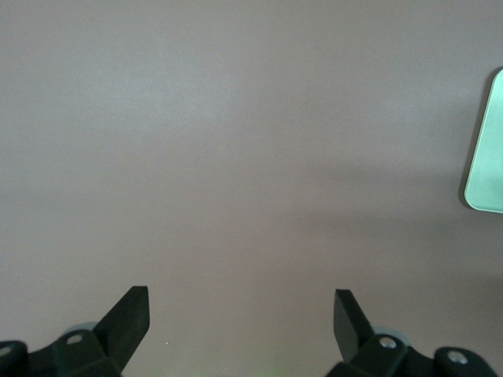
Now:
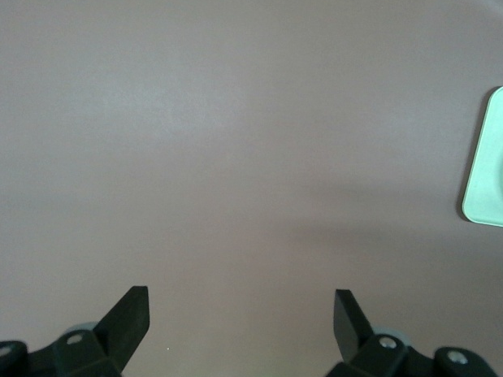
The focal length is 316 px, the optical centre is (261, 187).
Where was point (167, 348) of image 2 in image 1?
[166, 344]
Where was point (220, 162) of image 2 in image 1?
[213, 153]
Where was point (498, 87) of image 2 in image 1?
[502, 67]
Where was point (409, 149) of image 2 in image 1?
[409, 135]
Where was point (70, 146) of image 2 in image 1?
[57, 142]
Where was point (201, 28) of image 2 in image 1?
[188, 13]
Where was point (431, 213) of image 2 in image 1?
[432, 201]
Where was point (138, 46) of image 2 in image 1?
[123, 35]
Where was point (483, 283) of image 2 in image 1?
[486, 271]
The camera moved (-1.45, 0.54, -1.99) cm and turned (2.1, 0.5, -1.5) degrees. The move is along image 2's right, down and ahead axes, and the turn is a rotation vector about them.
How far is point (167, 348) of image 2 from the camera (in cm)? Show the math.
In image 1: (166, 344)
Lens distortion: small
Corrected for the turn = (166, 344) rotated by (-2.1, -0.5, 1.5) degrees = (157, 357)
Parallax in x = 157 - 167 = -10 px
Pixels from centre = 157 - 261 = -104 px
Depth = (focal length * move right - pixels from centre * move ahead) / parallax = (316 * (-1.45) - (-104) * (-1.99)) / (-10) = (-458.2 - 206.96) / (-10) = -665.16 / (-10) = 66.5 cm
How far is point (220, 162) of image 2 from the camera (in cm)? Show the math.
In image 1: (213, 153)
Lens distortion: small
Corrected for the turn = (213, 153) rotated by (-2.1, -0.5, 1.5) degrees = (211, 163)
Parallax in x = 211 - 220 = -9 px, too small to triangulate
Depth by eye: about 61.6 cm
